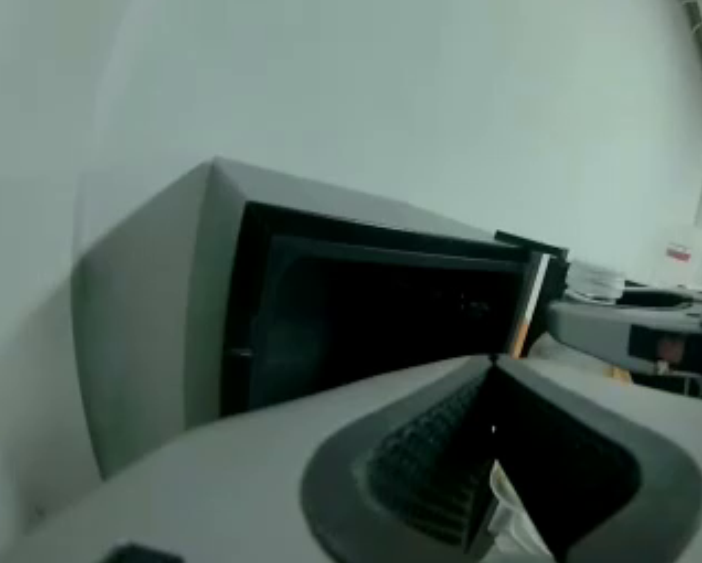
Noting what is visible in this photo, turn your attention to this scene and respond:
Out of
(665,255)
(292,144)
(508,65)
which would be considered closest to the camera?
(292,144)

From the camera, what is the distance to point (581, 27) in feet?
2.186

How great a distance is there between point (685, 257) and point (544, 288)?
2.326 meters

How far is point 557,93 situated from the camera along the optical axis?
2.418ft

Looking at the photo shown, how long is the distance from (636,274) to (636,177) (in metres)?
0.733

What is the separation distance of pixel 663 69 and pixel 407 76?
1649mm

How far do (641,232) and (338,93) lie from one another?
1867 mm

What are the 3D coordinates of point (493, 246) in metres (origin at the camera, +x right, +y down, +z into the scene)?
(0.162, -0.037, 0.364)

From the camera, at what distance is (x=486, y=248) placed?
360 mm

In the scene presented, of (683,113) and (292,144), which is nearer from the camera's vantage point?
(292,144)

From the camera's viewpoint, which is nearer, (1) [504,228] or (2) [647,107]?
(1) [504,228]

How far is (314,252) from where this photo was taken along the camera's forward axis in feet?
0.886

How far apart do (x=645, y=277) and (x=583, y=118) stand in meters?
1.577

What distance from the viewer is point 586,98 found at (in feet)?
2.618

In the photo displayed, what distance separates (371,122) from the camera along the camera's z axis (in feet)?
1.929

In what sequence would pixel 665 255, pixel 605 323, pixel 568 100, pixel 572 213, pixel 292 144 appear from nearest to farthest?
pixel 605 323 → pixel 292 144 → pixel 568 100 → pixel 572 213 → pixel 665 255

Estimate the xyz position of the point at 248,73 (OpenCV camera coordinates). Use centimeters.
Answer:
(-18.0, -30.3, 47.8)

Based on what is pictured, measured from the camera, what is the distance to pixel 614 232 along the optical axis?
1.222 metres

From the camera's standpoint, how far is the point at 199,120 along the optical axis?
48.6 cm

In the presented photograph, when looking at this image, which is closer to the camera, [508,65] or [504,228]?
[508,65]

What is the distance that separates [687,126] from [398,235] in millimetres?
2639

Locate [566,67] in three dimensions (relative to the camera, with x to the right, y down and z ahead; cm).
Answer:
(60.7, -63.7, 71.0)

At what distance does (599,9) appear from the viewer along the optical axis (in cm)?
65.7
